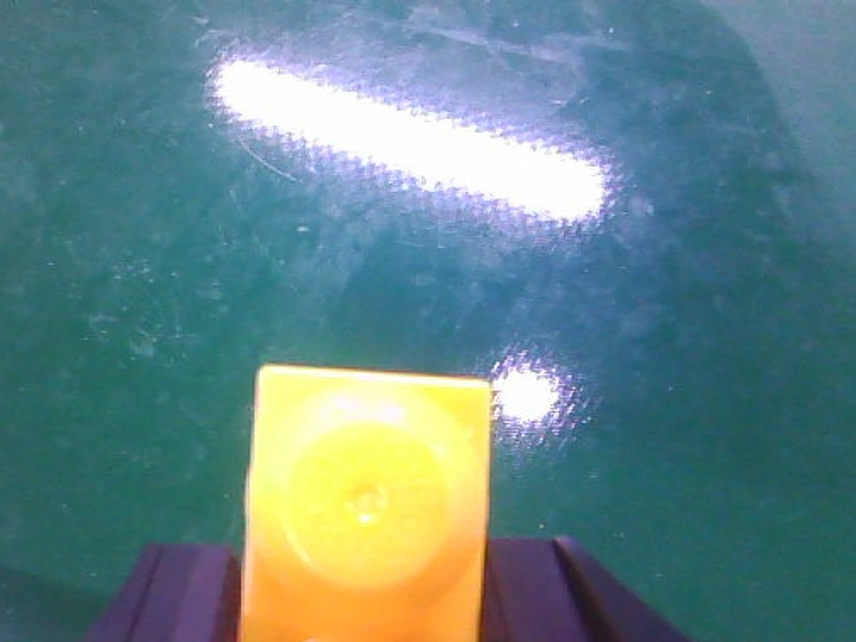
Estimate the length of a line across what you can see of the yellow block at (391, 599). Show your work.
True span ≈ 2.9 cm
Endpoints: (243, 589), (477, 605)
Span in pixels = √((477 − 243)² + (605 − 589)²) = 235 px
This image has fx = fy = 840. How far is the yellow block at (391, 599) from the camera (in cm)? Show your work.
Distance = focal length × true span ÷ span in pixels = 840 × 2.9 ÷ 235 = 10.4 cm
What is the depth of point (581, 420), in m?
0.29
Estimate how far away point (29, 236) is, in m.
0.31
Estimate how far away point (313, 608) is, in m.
0.10
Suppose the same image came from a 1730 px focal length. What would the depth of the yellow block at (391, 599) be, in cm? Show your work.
Distance = focal length × true span ÷ span in pixels = 1730 × 2.9 ÷ 235 = 21.3 cm
